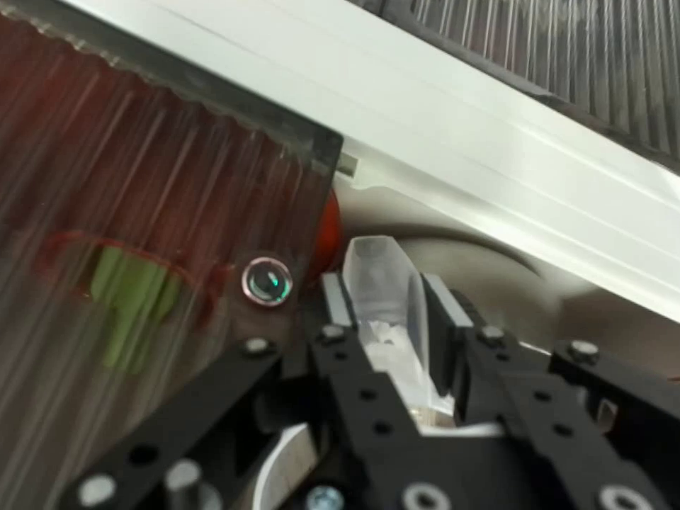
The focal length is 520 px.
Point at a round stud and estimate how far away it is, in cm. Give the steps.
Position in the image: (266, 282)
Edge pixels: (242, 272), (291, 291)
Apparent span = √((291 − 242)² + (291 − 272)²) = 53 px
Real span ≈ 1.5 cm
Distance = focal length × real span ÷ apparent span = 520 × 1.5 ÷ 53 = 14.7 cm
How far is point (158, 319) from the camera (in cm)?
14.8
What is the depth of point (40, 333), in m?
0.138
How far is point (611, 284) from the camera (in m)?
0.200
